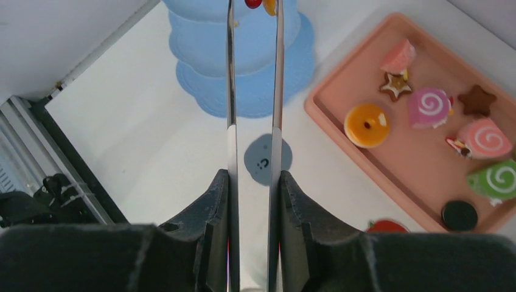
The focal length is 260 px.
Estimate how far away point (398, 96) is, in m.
0.43
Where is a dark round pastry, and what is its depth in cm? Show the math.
Location: (459, 214)
Edges: (442, 215), (477, 215)
Apparent span = 477 − 442 = 35 px
Physical span ≈ 5.1 cm
Distance = focal length × physical span ÷ apparent span = 260 × 5.1 ÷ 35 = 37.9 cm
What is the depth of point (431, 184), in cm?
41.1
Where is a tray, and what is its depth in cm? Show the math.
Location: (414, 166)
Edges: (379, 186), (487, 78)
Apparent span = √((487 − 379)² + (186 − 78)²) = 153 px
Physical span ≈ 24.3 cm
Distance = focal length × physical span ÷ apparent span = 260 × 24.3 ÷ 153 = 41.3 cm
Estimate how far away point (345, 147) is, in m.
0.43
